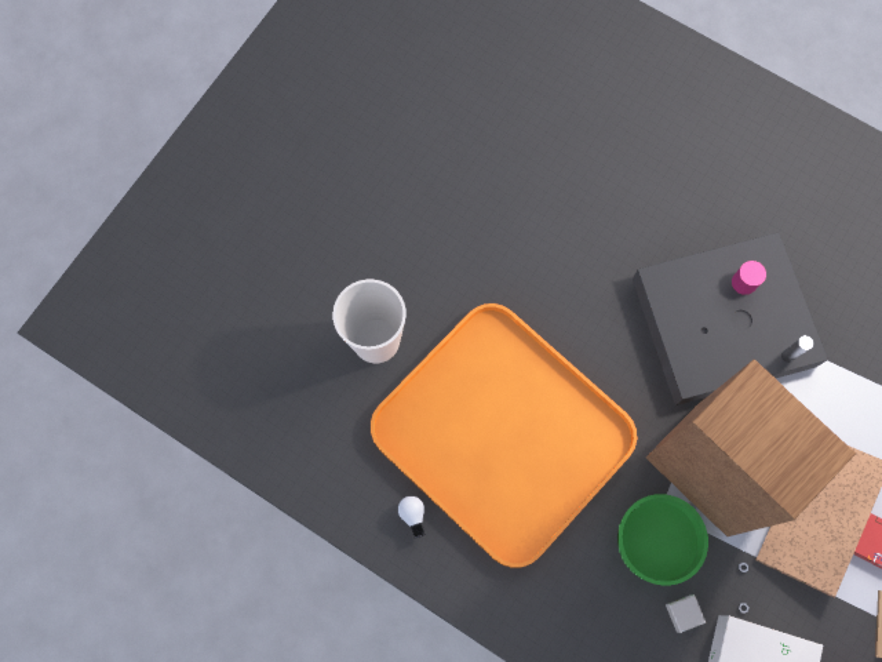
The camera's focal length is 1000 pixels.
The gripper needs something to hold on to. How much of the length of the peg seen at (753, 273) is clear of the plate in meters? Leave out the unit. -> 0.033
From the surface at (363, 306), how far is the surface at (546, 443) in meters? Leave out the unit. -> 0.255
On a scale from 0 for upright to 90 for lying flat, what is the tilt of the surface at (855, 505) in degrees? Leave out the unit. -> 76
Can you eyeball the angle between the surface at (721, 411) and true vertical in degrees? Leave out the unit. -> 90
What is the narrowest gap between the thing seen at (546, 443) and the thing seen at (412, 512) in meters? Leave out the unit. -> 0.010
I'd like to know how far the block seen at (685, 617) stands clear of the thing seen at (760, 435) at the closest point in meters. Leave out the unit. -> 0.075
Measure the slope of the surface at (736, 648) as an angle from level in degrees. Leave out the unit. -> 0
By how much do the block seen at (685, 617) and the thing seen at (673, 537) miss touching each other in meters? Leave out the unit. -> 0.017
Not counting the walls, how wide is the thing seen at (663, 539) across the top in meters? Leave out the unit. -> 0.087
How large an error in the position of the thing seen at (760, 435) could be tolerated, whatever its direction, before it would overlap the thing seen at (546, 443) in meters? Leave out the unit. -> 0.016
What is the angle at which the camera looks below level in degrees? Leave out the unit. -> 75
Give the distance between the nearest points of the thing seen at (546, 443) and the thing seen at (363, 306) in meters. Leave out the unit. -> 0.029
